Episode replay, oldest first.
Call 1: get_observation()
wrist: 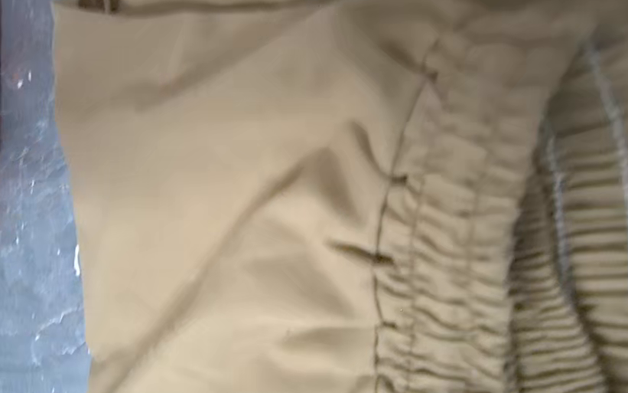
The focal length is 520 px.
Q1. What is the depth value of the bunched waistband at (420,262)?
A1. 17.1 cm.

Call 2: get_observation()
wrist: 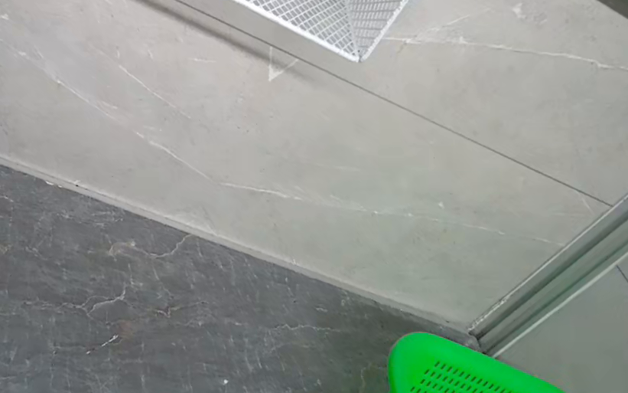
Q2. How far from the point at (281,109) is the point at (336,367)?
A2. 26.5 cm.

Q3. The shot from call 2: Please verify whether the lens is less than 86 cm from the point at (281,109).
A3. Yes.

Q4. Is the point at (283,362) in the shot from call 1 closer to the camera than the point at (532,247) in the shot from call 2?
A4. Yes.

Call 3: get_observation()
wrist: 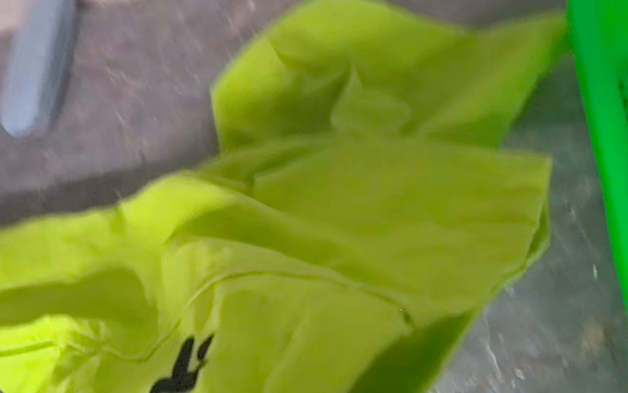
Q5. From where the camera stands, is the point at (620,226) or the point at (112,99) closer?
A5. The point at (620,226).

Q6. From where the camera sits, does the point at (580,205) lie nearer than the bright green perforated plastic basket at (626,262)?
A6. No.

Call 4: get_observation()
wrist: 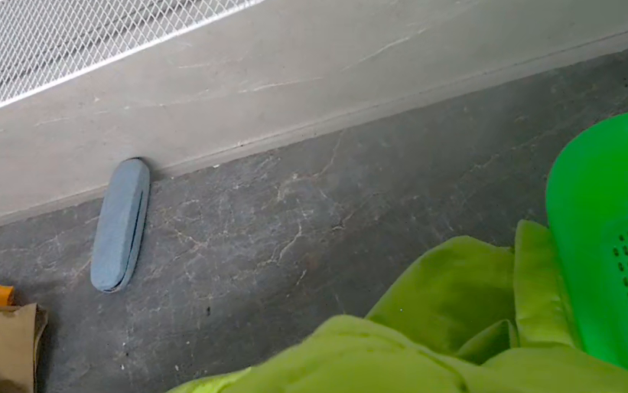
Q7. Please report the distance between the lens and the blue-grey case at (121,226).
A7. 60.4 cm.

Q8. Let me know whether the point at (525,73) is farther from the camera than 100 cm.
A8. No.

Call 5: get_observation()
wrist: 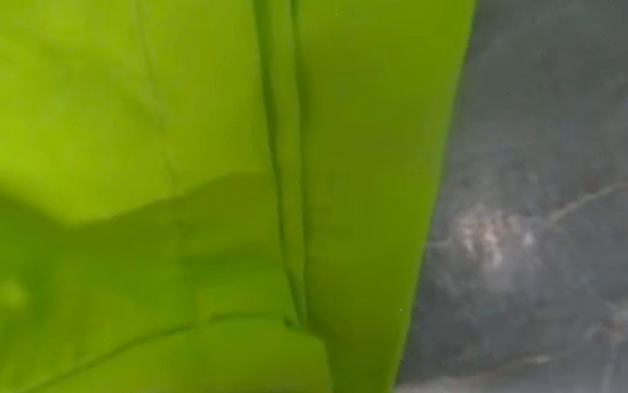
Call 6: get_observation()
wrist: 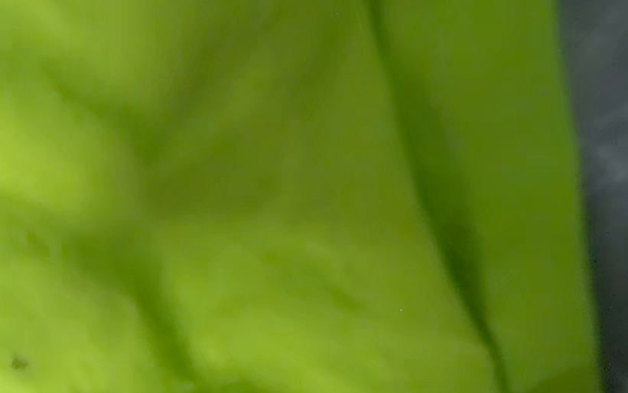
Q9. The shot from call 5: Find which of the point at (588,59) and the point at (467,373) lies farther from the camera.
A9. The point at (467,373).

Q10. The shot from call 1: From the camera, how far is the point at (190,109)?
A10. 20.9 cm.

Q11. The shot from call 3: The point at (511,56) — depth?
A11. 38.3 cm.

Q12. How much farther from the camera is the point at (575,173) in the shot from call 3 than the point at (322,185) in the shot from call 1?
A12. 21.0 cm.

